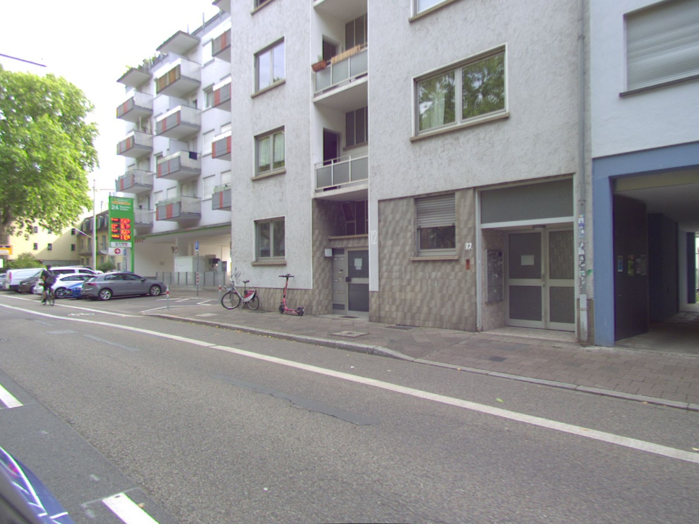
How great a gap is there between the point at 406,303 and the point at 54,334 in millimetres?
8429

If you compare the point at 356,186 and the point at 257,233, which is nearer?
the point at 356,186

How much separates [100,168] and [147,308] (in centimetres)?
5898

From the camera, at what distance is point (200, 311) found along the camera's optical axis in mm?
15922

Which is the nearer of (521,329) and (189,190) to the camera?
(521,329)

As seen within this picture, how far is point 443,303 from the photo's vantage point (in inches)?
390

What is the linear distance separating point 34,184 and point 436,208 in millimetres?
59290

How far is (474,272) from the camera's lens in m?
9.38

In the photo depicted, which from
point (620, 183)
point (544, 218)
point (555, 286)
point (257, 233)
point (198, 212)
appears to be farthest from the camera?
point (198, 212)

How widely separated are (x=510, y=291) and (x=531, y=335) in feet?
5.12

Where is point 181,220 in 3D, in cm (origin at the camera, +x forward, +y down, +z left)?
(2905, -265, 1099)

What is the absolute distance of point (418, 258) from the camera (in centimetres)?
1037

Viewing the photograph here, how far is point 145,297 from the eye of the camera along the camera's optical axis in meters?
26.7

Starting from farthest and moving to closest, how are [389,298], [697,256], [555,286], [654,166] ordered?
1. [697,256]
2. [389,298]
3. [555,286]
4. [654,166]

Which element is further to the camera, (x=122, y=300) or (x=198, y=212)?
(x=198, y=212)

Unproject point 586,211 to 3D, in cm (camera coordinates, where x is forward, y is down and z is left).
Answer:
(768, -89, -428)

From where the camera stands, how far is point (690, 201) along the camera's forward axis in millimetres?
9598

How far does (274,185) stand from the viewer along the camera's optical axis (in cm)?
1443

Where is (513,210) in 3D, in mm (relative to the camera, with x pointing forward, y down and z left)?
(8990, -1043, -3442)

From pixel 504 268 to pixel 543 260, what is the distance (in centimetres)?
86

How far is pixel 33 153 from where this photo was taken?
2079 inches

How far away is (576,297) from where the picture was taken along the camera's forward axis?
9094 mm

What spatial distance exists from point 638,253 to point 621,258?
0.89 metres
